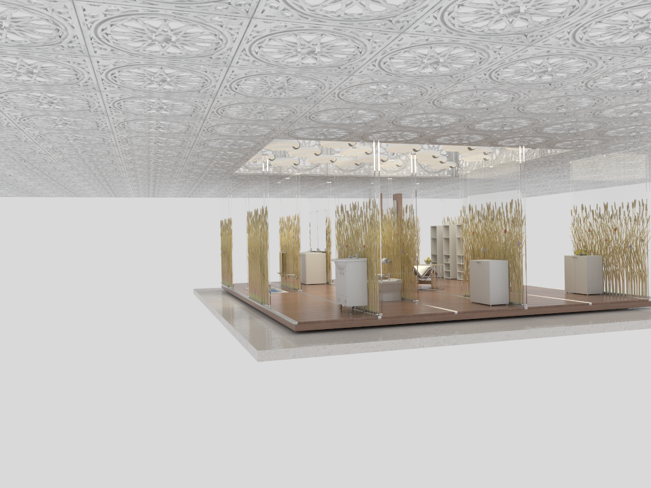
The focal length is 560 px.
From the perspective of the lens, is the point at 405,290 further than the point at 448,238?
No

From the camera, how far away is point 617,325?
8.22m

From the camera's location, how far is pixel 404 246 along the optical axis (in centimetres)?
1010

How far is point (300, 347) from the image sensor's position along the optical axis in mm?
6786

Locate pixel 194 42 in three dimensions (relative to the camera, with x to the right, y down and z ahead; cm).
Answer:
(-109, -169, 471)

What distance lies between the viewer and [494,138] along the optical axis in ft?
31.6

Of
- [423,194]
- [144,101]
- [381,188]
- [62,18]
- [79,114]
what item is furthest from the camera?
[423,194]

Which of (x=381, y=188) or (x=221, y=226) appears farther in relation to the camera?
(x=221, y=226)

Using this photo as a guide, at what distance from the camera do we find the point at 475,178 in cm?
1011

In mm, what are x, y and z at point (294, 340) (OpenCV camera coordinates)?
(-395, 1243, 7227)

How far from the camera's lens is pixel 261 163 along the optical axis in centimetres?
959

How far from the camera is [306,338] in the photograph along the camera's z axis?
24.1ft

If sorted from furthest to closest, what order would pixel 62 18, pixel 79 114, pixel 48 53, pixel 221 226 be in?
pixel 221 226 → pixel 79 114 → pixel 48 53 → pixel 62 18

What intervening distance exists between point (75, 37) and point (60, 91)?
1.82m

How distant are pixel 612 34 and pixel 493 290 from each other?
200 inches

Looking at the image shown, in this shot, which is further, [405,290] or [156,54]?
[405,290]

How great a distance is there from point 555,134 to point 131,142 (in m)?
7.00

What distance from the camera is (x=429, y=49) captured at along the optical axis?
5.00 m

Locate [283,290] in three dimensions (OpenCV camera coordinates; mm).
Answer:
(-956, 1058, 12938)

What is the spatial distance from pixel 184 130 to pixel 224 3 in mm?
4621

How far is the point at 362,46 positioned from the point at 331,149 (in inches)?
385

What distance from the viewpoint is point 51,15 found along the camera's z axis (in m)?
4.11

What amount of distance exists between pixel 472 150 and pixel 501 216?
11.2 feet
